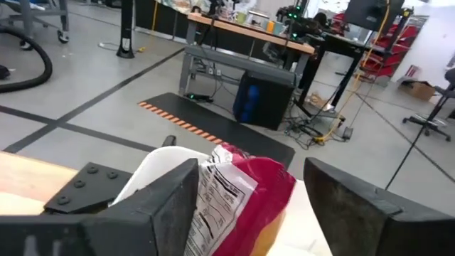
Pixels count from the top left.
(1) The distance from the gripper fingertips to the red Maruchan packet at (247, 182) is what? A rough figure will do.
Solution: 1 cm
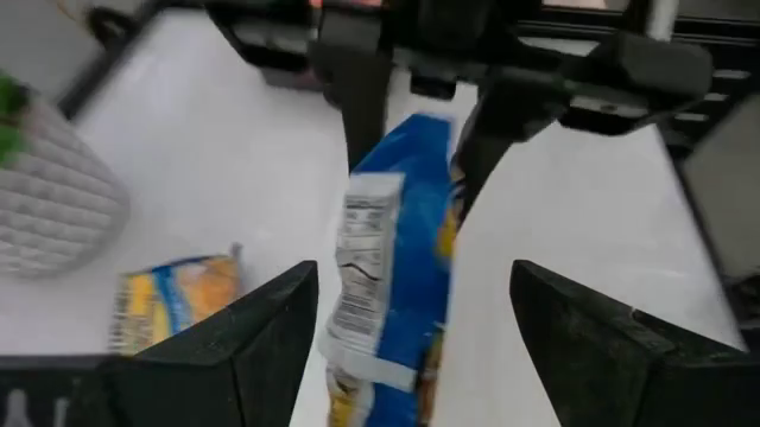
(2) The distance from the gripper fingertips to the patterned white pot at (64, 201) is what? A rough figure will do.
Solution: 35 cm
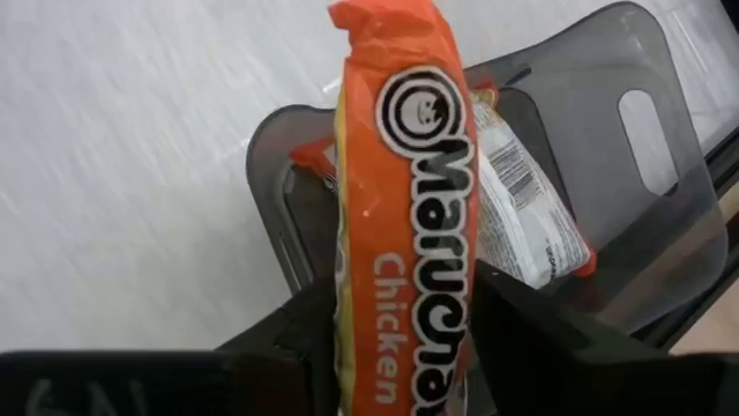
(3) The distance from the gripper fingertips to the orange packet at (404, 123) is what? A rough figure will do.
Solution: 5 cm
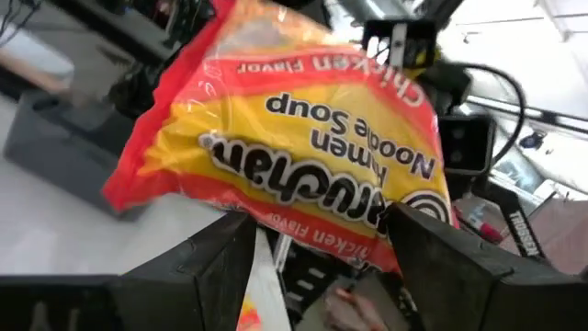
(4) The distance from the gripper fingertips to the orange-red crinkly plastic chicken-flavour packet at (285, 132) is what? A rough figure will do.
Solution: 4 cm
